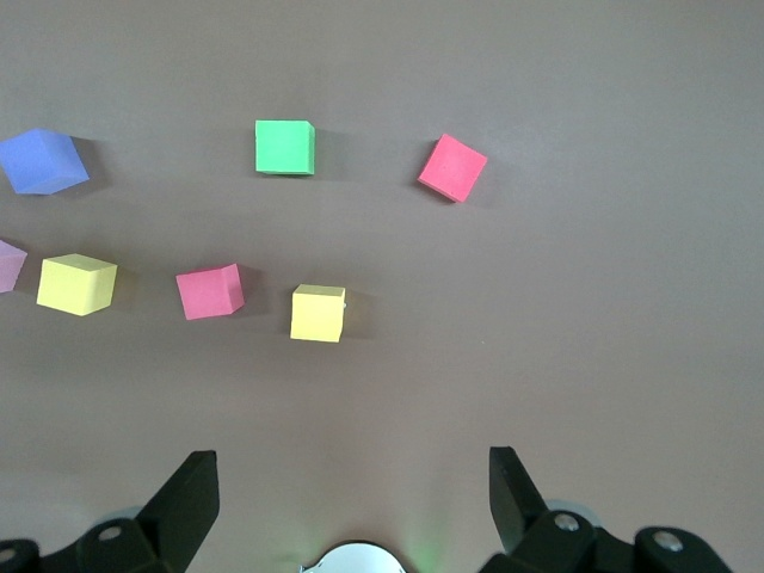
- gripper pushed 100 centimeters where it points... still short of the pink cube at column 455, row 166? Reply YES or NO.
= NO.
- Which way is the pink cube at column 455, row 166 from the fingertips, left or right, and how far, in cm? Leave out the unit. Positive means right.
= 9.9
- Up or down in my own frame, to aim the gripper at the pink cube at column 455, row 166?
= up
